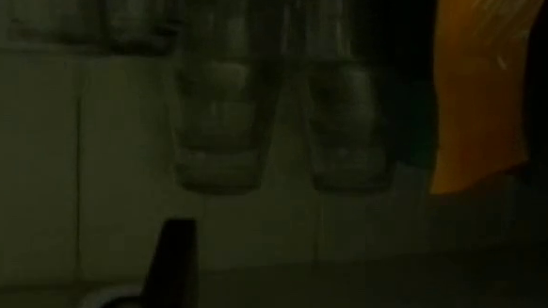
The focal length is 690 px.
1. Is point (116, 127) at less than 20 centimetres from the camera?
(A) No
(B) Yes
A
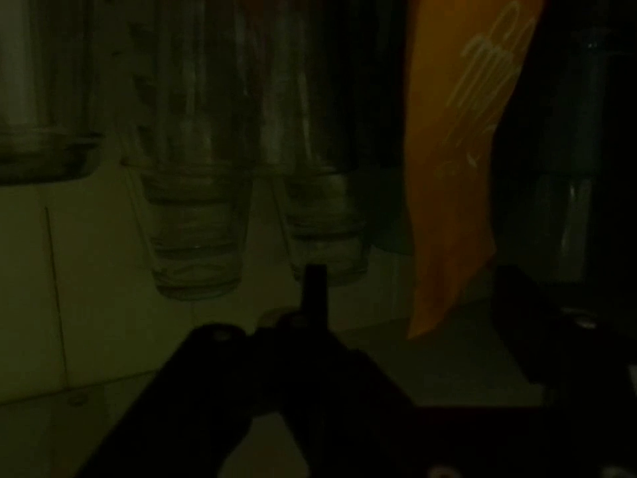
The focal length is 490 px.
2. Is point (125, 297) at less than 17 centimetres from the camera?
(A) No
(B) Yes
A
